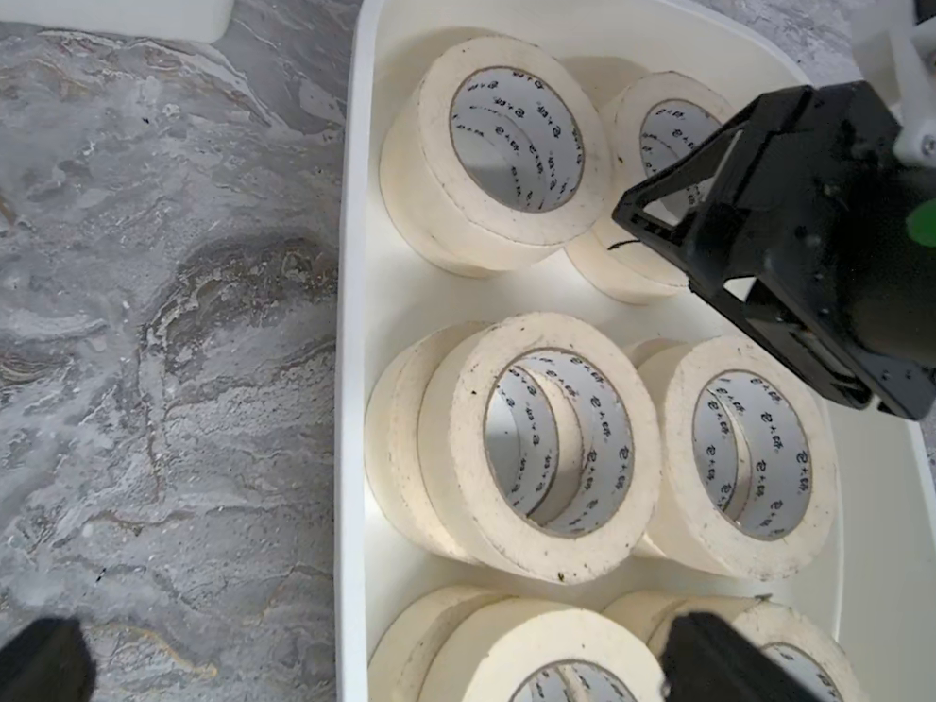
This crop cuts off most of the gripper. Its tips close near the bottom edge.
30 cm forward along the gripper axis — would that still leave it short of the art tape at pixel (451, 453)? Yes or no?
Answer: No.
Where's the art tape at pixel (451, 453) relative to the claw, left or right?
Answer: I'm going with right.
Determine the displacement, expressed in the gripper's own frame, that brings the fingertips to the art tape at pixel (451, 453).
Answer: It's 3.2 cm right, 9.2 cm down and 15.4 cm forward.
